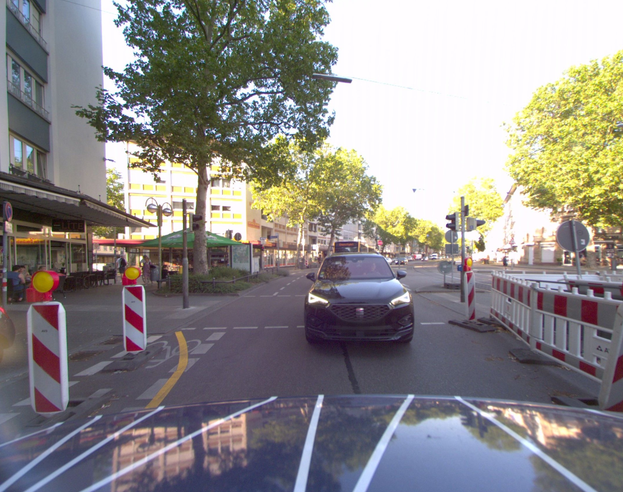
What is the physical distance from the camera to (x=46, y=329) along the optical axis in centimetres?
246

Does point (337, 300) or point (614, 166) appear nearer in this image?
point (337, 300)

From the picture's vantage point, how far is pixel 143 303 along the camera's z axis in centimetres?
997

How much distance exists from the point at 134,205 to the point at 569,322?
3552cm

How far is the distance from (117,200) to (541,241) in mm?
69366

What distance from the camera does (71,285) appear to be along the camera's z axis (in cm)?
1233

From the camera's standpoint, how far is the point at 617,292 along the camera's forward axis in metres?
5.03

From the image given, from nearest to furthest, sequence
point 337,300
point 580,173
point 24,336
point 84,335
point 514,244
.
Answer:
point 24,336, point 337,300, point 84,335, point 580,173, point 514,244

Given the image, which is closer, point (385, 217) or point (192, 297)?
point (192, 297)

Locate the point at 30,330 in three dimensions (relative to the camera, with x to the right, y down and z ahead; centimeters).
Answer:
(-248, 75, 240)

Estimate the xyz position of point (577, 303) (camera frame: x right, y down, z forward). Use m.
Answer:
(3.01, 0.65, 2.87)

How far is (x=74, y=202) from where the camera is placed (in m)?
9.31

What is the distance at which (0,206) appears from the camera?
5.96m

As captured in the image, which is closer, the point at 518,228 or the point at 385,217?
the point at 518,228

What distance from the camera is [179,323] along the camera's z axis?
709 cm

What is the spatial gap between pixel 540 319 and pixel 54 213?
644 inches

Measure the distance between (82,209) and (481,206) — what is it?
6045 centimetres

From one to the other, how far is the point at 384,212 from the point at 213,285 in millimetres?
68661

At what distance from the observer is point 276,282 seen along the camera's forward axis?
17.2 m

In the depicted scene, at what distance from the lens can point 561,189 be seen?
24.9 meters

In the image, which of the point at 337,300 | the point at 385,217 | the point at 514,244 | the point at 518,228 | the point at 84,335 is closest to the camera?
the point at 337,300

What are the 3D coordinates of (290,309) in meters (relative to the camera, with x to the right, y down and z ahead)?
(-0.68, 2.04, 8.47)

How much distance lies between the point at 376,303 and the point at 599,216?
3744 cm
